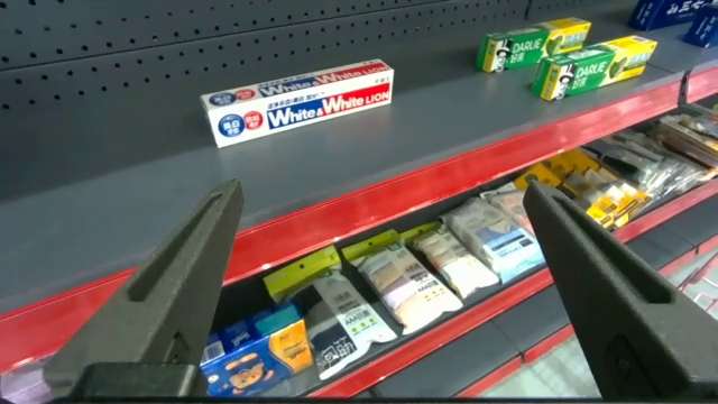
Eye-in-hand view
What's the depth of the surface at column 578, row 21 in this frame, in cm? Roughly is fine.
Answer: 57cm
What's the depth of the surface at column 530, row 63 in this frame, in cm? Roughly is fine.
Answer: 55cm
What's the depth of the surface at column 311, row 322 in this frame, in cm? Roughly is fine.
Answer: 67cm
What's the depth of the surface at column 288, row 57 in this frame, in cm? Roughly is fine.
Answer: 55cm
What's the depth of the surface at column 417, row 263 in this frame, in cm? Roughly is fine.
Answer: 78cm
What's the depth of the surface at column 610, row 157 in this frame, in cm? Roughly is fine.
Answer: 98cm
